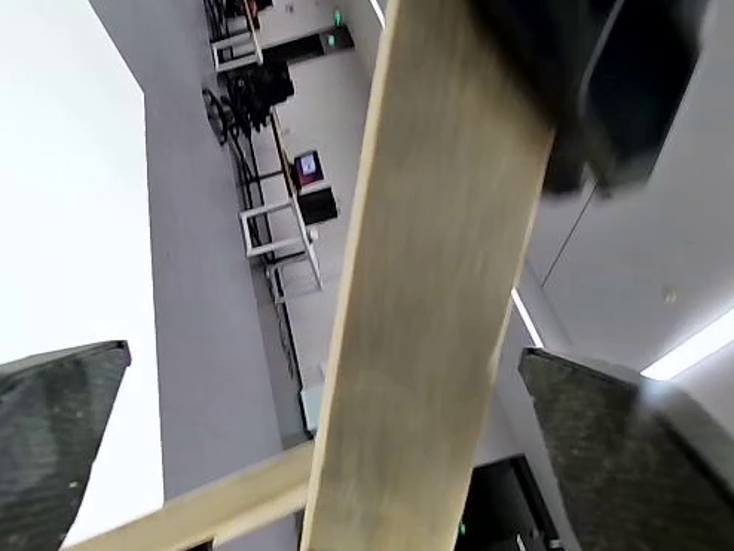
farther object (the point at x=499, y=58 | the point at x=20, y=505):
the point at x=499, y=58
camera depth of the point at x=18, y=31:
413 mm
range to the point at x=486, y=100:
89 mm
